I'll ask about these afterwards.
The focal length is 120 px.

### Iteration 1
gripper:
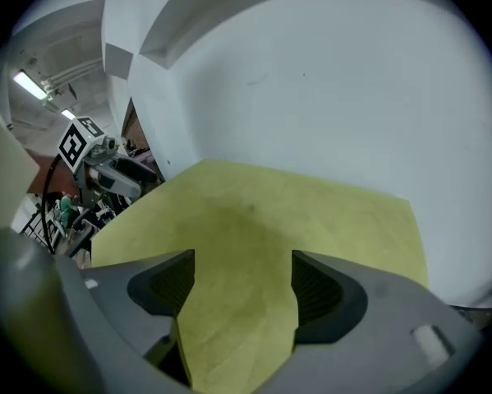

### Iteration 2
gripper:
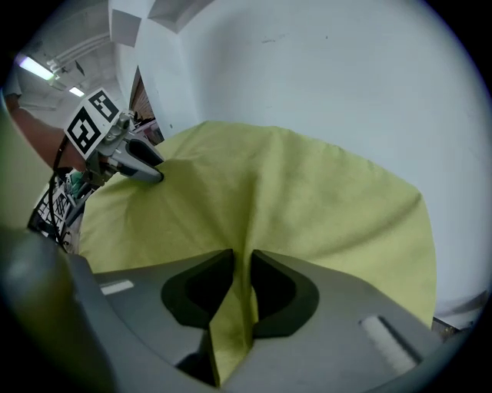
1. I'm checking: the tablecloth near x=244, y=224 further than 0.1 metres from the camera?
Yes
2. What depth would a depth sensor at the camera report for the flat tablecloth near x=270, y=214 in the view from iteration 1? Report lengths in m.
Roughly 0.262 metres
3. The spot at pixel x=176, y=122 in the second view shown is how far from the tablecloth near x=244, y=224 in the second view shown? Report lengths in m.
Roughly 0.818 metres
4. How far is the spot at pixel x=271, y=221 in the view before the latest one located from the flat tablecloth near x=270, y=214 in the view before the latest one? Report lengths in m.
Roughly 0.020 metres
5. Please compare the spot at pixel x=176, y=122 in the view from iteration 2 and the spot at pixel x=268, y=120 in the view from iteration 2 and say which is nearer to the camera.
The spot at pixel x=268, y=120 in the view from iteration 2
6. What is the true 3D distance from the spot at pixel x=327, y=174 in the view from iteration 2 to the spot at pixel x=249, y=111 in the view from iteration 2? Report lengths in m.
Roughly 0.411 metres
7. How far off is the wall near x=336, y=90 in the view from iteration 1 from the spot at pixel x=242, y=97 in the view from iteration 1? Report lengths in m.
Roughly 0.313 metres
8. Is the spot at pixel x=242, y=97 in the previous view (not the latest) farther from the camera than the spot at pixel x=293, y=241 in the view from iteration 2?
Yes
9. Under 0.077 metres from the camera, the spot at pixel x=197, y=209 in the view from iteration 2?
No
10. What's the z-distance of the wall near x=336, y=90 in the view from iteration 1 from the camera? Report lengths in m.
Roughly 0.211 metres
